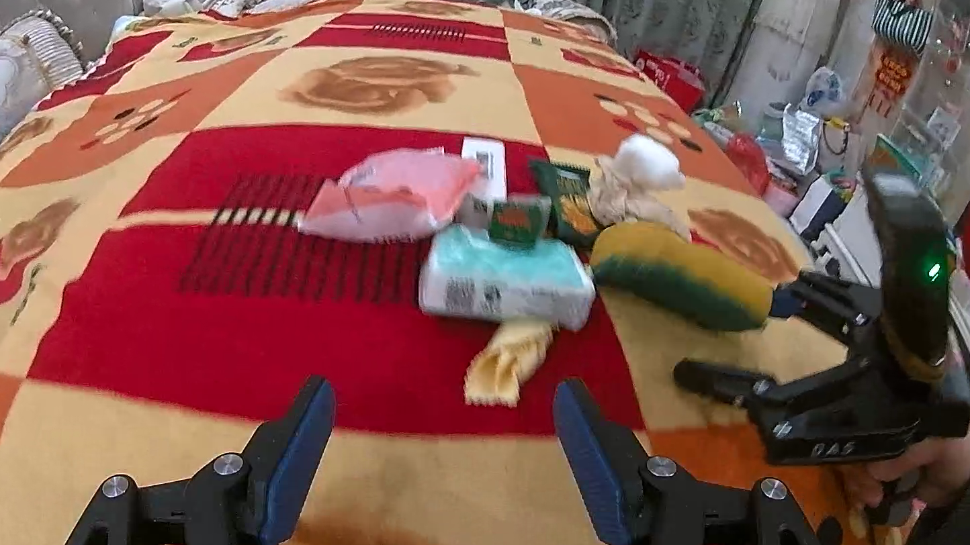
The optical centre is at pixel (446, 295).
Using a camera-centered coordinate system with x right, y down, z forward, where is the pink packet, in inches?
[-0.9, -1.7, 7.6]
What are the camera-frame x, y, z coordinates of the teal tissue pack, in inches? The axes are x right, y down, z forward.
[1.1, -0.2, 7.0]
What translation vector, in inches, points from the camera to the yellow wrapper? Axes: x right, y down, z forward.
[1.1, 1.3, 6.8]
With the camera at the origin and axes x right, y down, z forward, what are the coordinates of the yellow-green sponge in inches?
[4.8, -0.2, 7.3]
